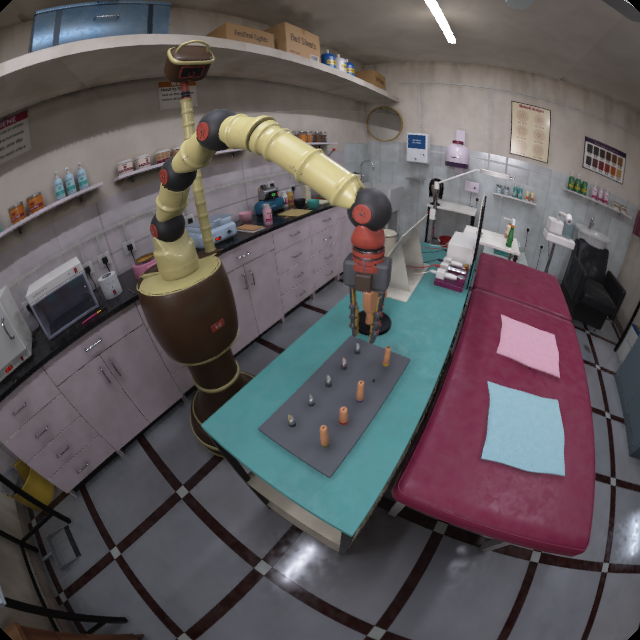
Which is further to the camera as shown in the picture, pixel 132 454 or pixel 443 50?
pixel 443 50

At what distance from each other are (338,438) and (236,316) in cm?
68.8

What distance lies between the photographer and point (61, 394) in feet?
2.754

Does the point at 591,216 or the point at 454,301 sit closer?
the point at 454,301

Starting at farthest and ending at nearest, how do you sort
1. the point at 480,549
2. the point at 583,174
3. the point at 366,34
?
the point at 583,174 > the point at 366,34 > the point at 480,549

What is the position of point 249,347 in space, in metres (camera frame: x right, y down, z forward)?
(-0.556, 0.217, 2.055)

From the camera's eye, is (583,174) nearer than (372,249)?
No

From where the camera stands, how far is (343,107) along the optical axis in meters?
2.592

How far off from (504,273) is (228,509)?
2111 mm

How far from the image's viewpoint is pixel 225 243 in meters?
1.576

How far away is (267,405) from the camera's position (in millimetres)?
657

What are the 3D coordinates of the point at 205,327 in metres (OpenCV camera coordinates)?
(-0.407, 0.027, 0.893)

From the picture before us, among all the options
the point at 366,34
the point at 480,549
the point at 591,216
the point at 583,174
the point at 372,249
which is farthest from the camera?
the point at 591,216

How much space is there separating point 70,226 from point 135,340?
81.3cm

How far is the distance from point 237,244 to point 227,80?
140.5 centimetres

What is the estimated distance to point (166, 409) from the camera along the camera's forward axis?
1.454 m

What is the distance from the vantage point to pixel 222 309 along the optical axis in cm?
93.7

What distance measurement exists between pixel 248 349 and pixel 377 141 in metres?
3.345

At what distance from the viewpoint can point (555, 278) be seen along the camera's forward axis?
54.51 inches

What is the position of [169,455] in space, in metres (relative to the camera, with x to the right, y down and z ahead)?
(-0.897, 0.808, 1.279)

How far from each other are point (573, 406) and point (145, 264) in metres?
2.035

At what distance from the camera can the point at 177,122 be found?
1283 millimetres

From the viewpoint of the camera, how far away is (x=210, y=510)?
1.035 meters
